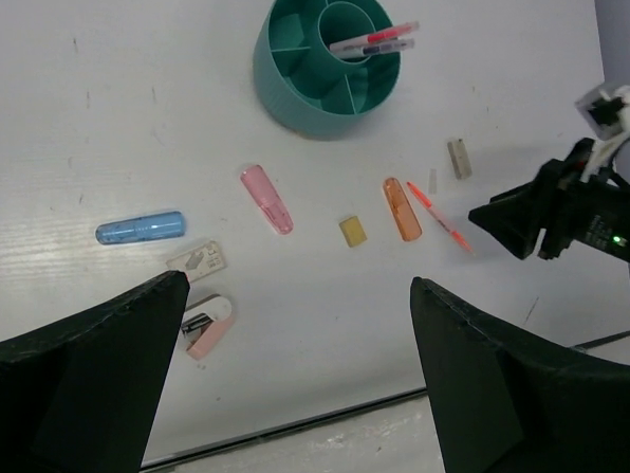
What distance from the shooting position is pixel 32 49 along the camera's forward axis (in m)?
0.404

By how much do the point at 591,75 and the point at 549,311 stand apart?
0.407 m

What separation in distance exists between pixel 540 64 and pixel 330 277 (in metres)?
0.493

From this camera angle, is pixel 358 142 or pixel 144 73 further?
pixel 358 142

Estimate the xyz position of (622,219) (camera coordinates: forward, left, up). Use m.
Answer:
(0.340, -0.254, 0.014)

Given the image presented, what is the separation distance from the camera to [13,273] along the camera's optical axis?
0.387 metres

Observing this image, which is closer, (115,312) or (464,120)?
(115,312)

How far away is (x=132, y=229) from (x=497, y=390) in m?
0.404

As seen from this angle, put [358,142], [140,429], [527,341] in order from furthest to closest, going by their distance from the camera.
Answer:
1. [358,142]
2. [140,429]
3. [527,341]

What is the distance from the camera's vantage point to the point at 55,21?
413 mm

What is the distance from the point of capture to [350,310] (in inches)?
20.08

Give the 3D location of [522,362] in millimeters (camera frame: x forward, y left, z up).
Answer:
(72, -36, -22)

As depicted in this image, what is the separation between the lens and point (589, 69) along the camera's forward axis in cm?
69.5

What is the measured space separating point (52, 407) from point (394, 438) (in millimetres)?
514

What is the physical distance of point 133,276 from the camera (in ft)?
1.394

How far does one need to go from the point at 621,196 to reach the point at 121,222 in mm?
458

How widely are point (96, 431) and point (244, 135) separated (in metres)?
0.418

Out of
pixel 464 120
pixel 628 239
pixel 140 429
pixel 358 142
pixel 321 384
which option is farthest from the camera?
pixel 464 120

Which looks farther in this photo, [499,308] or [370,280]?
[499,308]

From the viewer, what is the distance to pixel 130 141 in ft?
1.416

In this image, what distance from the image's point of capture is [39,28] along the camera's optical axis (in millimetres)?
408

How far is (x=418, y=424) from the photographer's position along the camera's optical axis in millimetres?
529

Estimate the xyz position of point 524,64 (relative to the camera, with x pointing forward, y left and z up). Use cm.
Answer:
(64.2, -32.7, 26.8)
